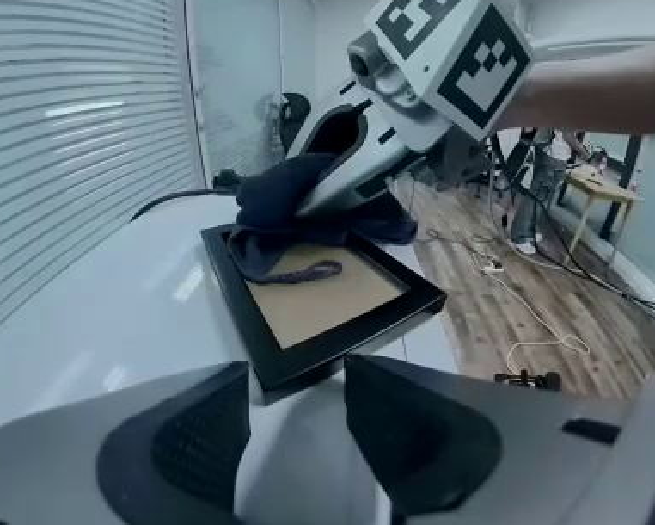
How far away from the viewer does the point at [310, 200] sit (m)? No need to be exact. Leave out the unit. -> 0.19
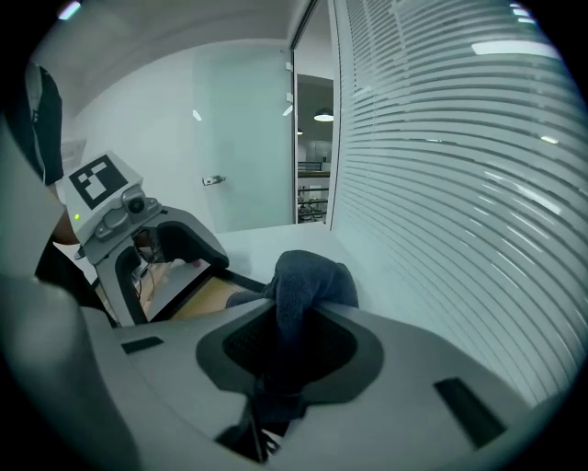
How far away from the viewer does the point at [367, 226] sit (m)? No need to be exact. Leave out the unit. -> 0.40
